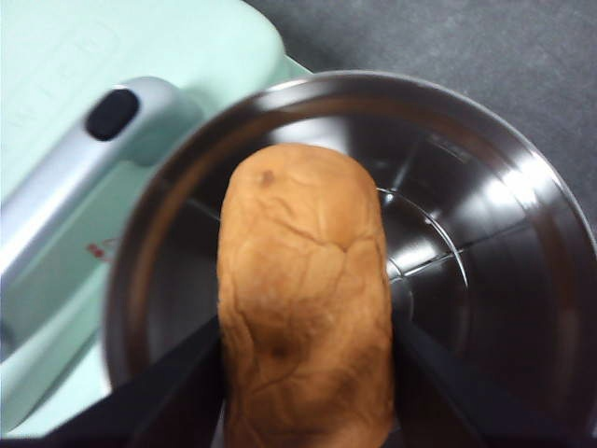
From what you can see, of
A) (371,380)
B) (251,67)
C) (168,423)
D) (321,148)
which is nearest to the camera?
(168,423)

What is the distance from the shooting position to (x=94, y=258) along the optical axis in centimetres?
19.2

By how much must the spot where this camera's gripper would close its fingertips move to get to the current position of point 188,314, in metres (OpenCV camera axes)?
(-0.046, 0.005, 0.037)

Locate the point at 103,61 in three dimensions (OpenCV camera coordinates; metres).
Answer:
(-0.099, -0.079, 0.207)

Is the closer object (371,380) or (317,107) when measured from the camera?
(371,380)

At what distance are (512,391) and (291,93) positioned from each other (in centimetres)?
12.5

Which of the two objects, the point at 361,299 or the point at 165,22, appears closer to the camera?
the point at 361,299

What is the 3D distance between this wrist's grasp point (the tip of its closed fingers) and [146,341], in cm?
5.9

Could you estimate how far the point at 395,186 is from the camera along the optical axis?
0.564ft

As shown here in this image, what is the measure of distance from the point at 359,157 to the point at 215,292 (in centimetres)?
7.9

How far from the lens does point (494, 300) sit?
15.5 cm

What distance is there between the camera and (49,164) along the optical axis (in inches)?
6.29

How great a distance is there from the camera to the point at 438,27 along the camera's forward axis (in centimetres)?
30.1

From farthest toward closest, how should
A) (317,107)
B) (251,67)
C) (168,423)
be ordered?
(251,67)
(317,107)
(168,423)

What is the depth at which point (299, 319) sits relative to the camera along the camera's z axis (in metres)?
0.10

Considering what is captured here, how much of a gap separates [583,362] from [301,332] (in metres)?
0.09

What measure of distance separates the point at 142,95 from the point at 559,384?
0.18 m

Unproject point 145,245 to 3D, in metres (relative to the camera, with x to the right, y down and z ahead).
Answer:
(-0.054, 0.008, 0.142)

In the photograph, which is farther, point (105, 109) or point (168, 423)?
point (105, 109)

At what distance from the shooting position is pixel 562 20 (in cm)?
29.6

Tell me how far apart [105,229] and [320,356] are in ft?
0.45

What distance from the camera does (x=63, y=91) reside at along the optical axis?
20.6 cm

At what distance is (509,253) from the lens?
5.84 inches

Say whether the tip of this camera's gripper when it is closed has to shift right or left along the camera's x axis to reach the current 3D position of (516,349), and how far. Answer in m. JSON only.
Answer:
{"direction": "right", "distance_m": 0.070}

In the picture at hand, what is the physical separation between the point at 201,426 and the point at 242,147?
94 millimetres

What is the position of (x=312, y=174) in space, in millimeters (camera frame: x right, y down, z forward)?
(2, -13, 111)

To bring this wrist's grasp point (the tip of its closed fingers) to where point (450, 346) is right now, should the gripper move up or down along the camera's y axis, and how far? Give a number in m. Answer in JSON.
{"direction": "down", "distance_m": 0.020}
